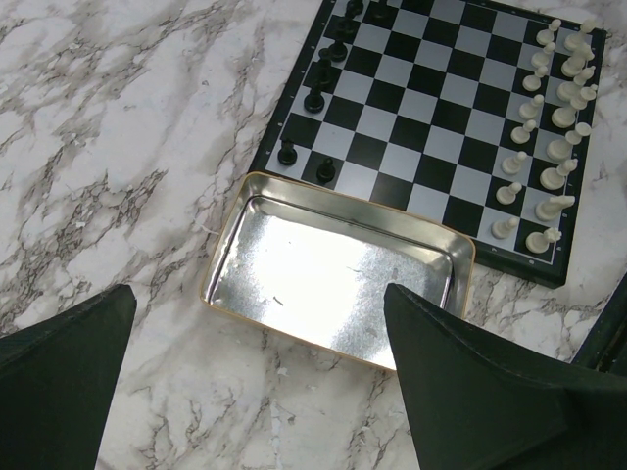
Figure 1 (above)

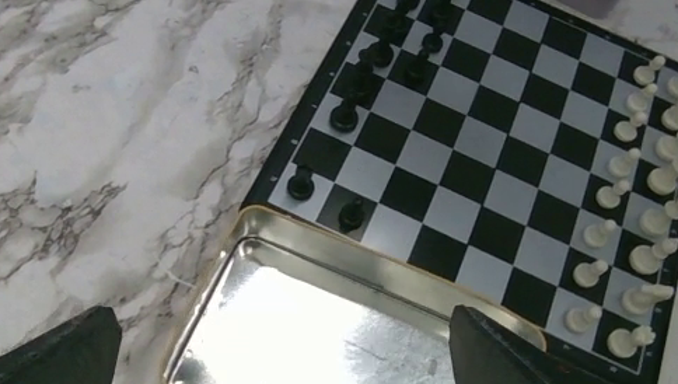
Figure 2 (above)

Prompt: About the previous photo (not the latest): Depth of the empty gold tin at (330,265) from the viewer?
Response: Approximately 0.37 metres.

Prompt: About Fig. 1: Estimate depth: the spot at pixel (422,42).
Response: 0.44 metres from the camera.

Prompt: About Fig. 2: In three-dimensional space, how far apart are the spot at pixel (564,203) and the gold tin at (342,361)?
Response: Looks like 0.19 metres.

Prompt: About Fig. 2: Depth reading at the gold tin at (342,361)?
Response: It's roughly 0.36 metres from the lens.

